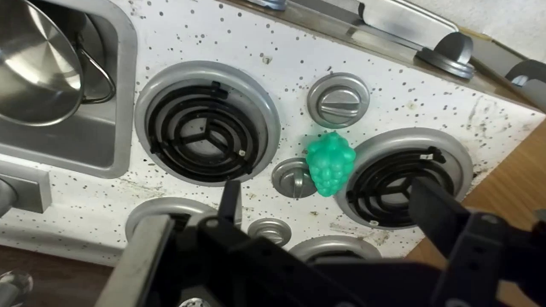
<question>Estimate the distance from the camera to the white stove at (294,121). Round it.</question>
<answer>It's roughly 11 inches from the lens.</answer>
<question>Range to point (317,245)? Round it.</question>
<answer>Somewhere near 15 inches.</answer>
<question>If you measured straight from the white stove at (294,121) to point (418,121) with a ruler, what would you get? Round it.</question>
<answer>roughly 4 inches</answer>
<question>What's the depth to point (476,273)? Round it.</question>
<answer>3 inches from the camera.</answer>
